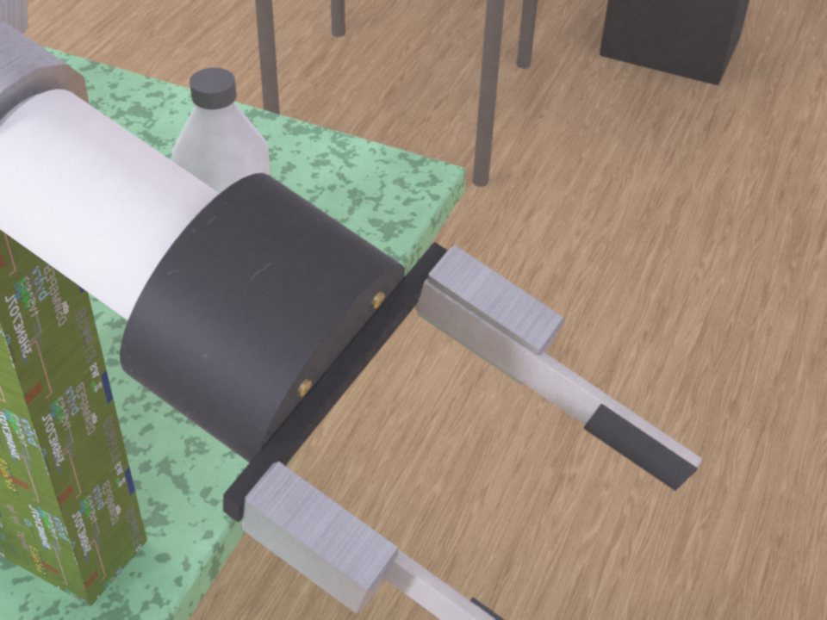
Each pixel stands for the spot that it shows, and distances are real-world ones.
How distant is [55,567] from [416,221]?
0.418 meters

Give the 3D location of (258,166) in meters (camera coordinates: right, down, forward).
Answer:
(-0.106, -0.099, 0.810)

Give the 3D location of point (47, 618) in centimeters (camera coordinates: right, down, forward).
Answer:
(-22.2, 18.7, 71.2)

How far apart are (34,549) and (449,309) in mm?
457

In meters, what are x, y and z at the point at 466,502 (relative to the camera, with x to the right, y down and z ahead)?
(0.071, 0.256, 1.564)

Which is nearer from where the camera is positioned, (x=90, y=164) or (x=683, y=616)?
(x=90, y=164)

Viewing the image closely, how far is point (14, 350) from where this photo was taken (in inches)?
22.01

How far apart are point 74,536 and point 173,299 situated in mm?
412

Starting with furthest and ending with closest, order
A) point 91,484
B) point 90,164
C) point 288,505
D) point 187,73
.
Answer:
point 187,73 → point 91,484 → point 90,164 → point 288,505

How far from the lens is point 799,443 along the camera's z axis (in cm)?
165.1

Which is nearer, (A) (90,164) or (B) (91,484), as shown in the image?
(A) (90,164)

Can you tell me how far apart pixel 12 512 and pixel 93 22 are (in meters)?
1.872

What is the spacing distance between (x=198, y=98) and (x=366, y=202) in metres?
0.249

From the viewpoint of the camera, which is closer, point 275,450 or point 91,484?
point 275,450

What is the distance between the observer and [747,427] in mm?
1668

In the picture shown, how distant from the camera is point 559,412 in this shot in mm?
1678

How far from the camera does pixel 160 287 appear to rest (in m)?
0.304

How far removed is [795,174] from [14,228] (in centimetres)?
193.0

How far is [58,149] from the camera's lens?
325mm

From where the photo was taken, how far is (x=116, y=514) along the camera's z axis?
2.312 feet

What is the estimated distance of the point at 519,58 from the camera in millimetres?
2284

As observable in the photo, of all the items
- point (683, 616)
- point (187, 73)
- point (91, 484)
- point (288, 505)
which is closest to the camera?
point (288, 505)

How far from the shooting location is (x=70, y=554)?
68.1 centimetres
